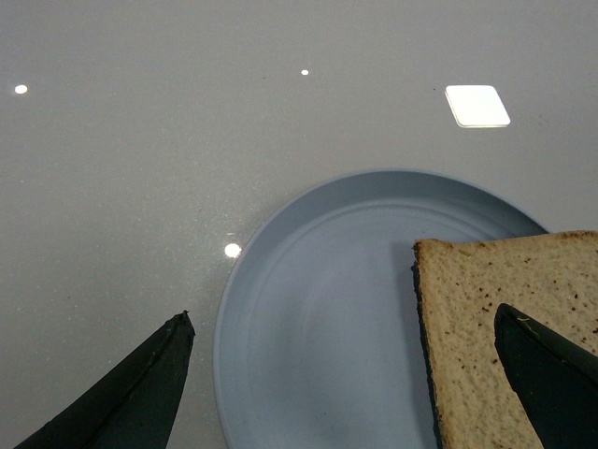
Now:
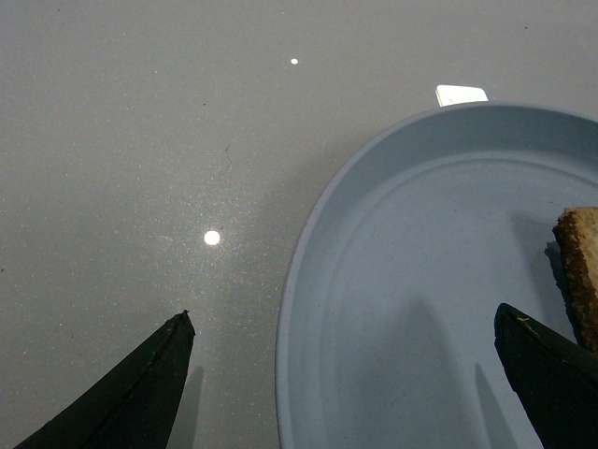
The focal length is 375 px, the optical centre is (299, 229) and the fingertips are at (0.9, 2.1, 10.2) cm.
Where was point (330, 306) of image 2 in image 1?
[256, 313]
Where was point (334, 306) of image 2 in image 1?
[260, 313]
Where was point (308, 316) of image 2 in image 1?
[240, 320]
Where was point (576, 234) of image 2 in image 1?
[416, 257]
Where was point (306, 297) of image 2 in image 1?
[237, 308]
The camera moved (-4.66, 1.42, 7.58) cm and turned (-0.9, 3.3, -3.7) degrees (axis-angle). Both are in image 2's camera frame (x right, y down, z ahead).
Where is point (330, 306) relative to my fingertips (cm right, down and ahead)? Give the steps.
Match in image 1: (256, 313)
Lens distortion: small
Corrected for the turn = (256, 313) rotated by (0.9, -3.3, 3.7) degrees = (229, 304)
Parallax in x = 229 - 330 = -101 px
Pixels from centre = 229 - 299 = -70 px
Depth = (focal length * move right - pixels from centre * move ahead) / parallax = (375 * (-4.66) - (-70) * 7.58) / (-101) = (-1747.5 - (-530.6)) / (-101) = -1216.9 / (-101) = 12.0 cm
Right of the camera = (x - centre x) * depth / focal length = (330 - 299) * 12.0 / 375 = 1.0 cm
Down from the camera = (y - centre y) * depth / focal length = (306 - 229) * 12.0 / 375 = 2.5 cm
Offset = (right, down, depth) - fingertips = (1.0, 2.5, 12.0) - (0.9, 2.1, 10.2) = (0.1, 0.4, 1.8) cm
Would the fingertips close on that exact spot? no
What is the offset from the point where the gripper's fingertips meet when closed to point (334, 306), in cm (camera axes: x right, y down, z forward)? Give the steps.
Match in image 1: (260, 313)
Lens distortion: small
Corrected for the turn = (260, 313) rotated by (0.9, -3.3, 3.7) degrees = (233, 304)
Parallax in x = 233 - 334 = -101 px
Pixels from centre = 233 - 299 = -66 px
Depth = (focal length * move right - pixels from centre * move ahead) / parallax = (375 * (-4.66) - (-66) * 7.58) / (-101) = (-1747.5 - (-500.28)) / (-101) = -1247.22 / (-101) = 12.3 cm
Right of the camera = (x - centre x) * depth / focal length = (334 - 299) * 12.3 / 375 = 1.1 cm
Down from the camera = (y - centre y) * depth / focal length = (306 - 229) * 12.3 / 375 = 2.5 cm
Offset = (right, down, depth) - fingertips = (1.1, 2.5, 12.3) - (0.9, 2.1, 10.2) = (0.2, 0.4, 2.1) cm
Would the fingertips close on that exact spot? no
